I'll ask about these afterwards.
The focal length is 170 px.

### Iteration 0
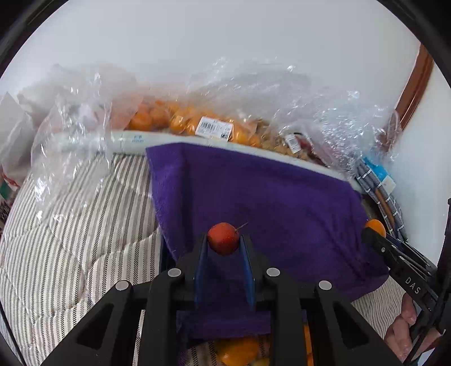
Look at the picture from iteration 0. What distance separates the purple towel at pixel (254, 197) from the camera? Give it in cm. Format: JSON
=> {"answer_cm": 23}

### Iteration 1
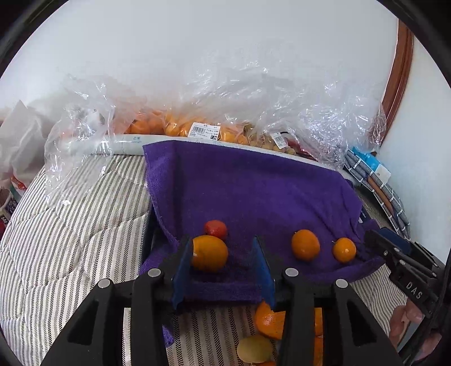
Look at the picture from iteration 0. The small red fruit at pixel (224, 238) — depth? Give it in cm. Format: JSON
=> {"answer_cm": 11}
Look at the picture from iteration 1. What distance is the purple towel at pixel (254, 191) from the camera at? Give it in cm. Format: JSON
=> {"answer_cm": 24}

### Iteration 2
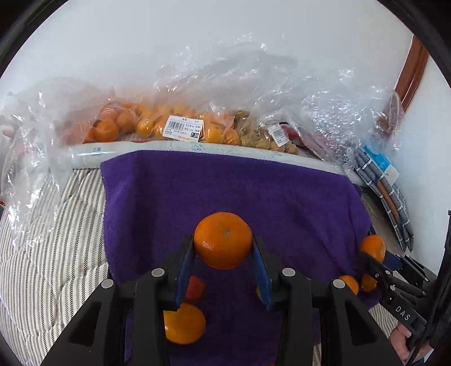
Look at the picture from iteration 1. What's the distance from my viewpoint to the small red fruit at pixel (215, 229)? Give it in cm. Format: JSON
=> {"answer_cm": 16}
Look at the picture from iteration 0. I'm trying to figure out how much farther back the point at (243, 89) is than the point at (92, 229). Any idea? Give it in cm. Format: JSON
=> {"answer_cm": 14}
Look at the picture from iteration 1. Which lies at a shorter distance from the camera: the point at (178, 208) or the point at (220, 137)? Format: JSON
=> {"answer": "point at (178, 208)"}
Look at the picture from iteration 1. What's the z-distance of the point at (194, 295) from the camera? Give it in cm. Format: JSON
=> {"answer_cm": 10}
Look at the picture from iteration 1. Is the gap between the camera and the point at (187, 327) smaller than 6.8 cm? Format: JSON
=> {"answer": false}
